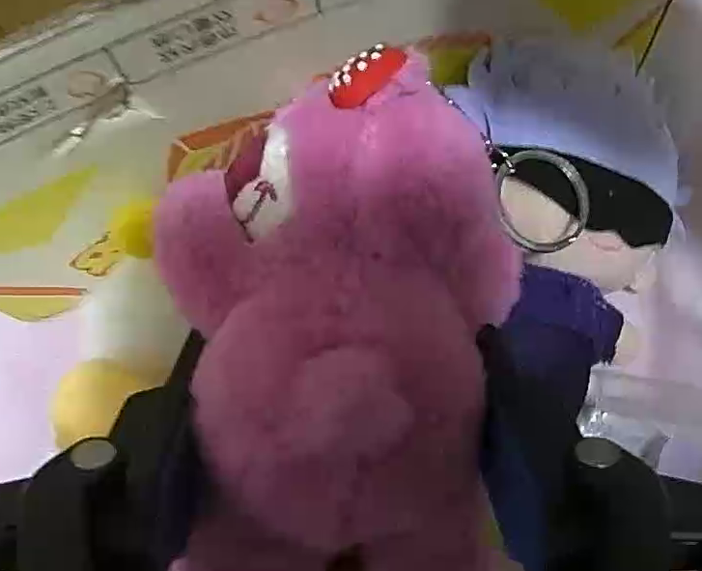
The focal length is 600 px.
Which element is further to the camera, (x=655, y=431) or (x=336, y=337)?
(x=655, y=431)

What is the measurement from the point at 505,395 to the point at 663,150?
94 mm

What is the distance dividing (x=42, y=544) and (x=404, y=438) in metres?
0.055

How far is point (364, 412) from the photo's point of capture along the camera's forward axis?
8.9cm

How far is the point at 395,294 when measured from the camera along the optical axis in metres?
0.098

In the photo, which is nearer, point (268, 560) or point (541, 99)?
point (268, 560)

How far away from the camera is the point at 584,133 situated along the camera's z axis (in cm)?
13.4

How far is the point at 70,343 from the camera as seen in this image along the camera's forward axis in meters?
0.185

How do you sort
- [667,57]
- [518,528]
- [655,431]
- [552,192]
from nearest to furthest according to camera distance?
[518,528], [552,192], [655,431], [667,57]

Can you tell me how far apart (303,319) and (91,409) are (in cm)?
6.0

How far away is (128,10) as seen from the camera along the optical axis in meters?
0.087

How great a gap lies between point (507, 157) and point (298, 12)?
0.060m

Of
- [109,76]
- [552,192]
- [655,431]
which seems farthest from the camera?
[655,431]

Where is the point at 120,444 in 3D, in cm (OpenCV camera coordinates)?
(-3.4, 2.5, 8.3)

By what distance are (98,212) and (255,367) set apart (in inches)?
2.94

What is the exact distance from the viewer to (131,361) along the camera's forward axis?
0.439ft

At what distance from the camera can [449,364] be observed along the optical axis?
95 millimetres

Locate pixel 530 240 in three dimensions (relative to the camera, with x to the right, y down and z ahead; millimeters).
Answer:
(44, -10, 141)

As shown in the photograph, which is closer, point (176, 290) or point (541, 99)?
point (176, 290)

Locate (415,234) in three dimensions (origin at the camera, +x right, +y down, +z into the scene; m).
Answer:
(0.011, -0.009, 0.104)

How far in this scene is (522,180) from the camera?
136 mm

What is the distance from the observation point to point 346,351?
0.301 feet

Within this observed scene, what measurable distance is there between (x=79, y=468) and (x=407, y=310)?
0.183ft
